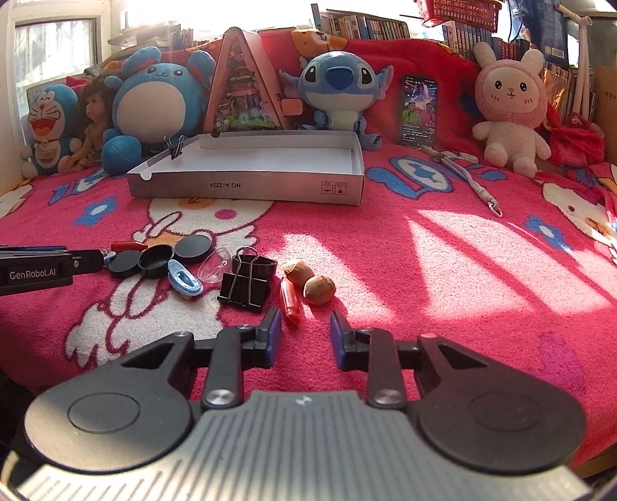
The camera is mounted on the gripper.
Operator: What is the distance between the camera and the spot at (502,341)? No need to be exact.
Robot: 15 centimeters
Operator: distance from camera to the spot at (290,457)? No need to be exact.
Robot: 4 centimeters
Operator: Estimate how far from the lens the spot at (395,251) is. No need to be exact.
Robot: 24 centimeters
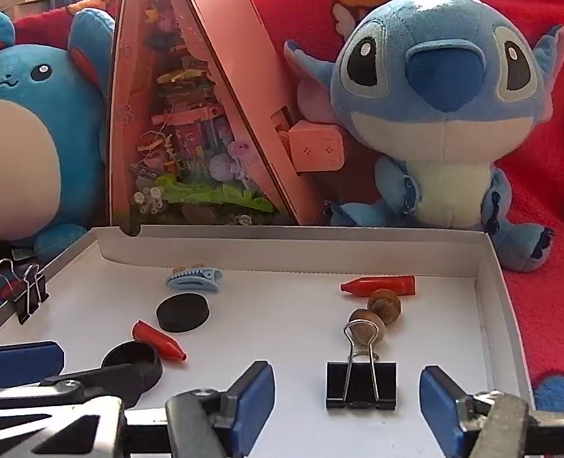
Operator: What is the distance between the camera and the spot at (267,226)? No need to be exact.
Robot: 30 centimeters
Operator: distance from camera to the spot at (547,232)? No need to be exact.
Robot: 26 centimeters
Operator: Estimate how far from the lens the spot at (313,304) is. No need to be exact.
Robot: 27 centimeters
